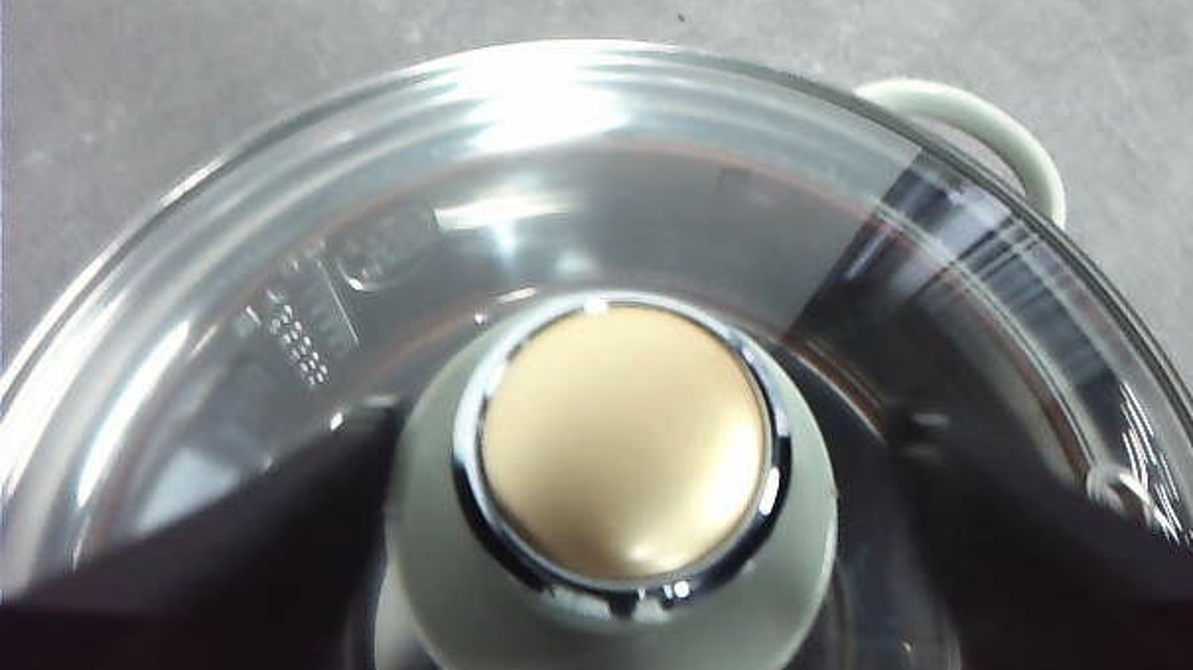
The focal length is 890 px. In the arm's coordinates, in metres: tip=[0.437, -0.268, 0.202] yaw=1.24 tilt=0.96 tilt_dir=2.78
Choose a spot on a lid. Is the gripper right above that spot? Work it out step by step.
Lid: pixel (318, 270)
Where the gripper would land: (644, 424)
Error right in the image ≈ -0.076 m
Error up in the image ≈ 0.063 m
Image right, in the arm's axes = (cos(yaw), sin(yaw)) = (cos(1.24), sin(1.24)) = (0.325, 0.946)
Image up, in the arm's axes = (-sin(yaw), cos(yaw)) = (-0.946, 0.325)
Move = error right * image right + error up * image up = -0.076 * (0.325, 0.946) + 0.063 * (-0.946, 0.325) = (-0.084, -0.051) m
Target = tip + move = (0.437, -0.268) + (-0.084, -0.051) = (0.353, -0.319) m
Length of the move = sqrt((-0.084)^2 + (-0.051)^2) = 0.098 m
Lined up (within 0.02 m)? 0.098 >= 0.02, so no
